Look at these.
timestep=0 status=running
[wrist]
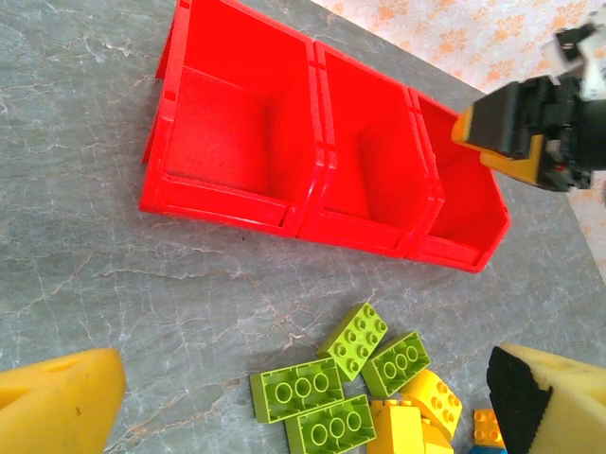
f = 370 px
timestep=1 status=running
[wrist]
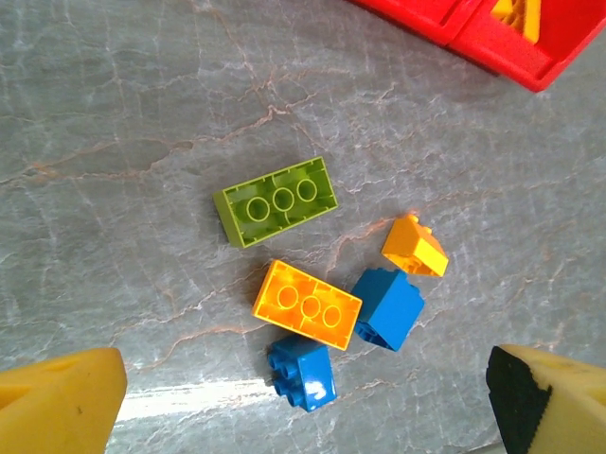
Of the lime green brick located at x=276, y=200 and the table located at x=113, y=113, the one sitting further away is the lime green brick.
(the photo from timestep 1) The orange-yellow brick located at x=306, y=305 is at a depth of 0.213 meters.
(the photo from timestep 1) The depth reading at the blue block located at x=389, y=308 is 0.226 meters.
